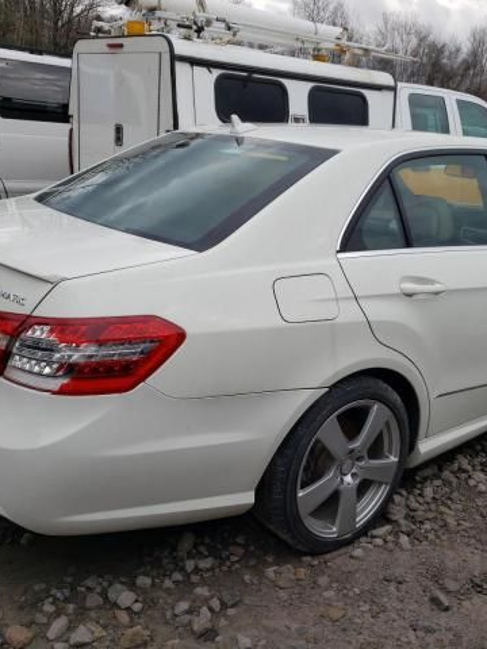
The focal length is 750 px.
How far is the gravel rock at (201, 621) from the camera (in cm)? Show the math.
Edge pixels: (201, 606), (201, 636)
Actual size ≈ 9.3 cm
Apparent size = 636 − 606 = 30 px
Distance = focal length × actual size ÷ apparent size = 750 × 9.3 ÷ 30 = 232.5 cm
